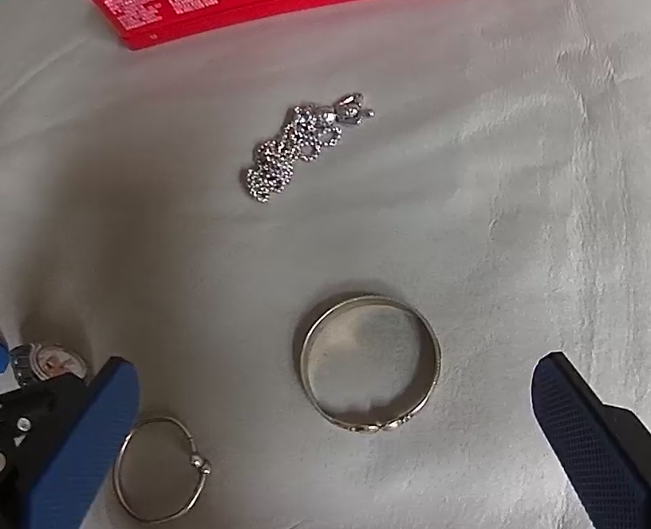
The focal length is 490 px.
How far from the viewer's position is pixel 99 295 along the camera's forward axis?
0.727 ft

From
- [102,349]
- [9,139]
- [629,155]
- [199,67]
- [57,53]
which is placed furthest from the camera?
[57,53]

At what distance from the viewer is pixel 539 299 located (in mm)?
158

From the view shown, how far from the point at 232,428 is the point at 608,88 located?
0.21 metres

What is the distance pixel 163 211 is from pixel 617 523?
0.22m

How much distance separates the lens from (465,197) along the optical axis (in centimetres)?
18.1

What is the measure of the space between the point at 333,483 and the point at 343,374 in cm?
3.9

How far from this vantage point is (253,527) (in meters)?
0.16

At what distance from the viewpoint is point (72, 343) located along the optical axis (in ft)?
0.71

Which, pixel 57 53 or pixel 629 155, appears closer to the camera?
pixel 629 155

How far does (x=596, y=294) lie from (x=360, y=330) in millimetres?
85

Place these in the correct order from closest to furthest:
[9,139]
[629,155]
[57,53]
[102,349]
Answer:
[629,155] → [102,349] → [9,139] → [57,53]

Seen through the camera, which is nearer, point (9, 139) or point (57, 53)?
point (9, 139)

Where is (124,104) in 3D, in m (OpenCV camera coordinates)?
(-0.126, -0.097, 0.275)

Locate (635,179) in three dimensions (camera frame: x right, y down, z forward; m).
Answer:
(0.119, -0.030, 0.160)

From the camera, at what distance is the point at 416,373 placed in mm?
163

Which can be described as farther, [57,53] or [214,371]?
[57,53]

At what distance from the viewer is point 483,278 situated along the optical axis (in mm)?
168

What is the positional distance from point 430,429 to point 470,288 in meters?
0.05

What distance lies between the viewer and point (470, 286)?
16.8 cm

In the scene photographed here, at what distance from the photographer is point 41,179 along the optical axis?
0.28 meters

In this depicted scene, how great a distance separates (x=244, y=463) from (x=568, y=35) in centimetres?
23.2

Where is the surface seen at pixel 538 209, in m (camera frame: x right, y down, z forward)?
(0.079, -0.019, 0.169)
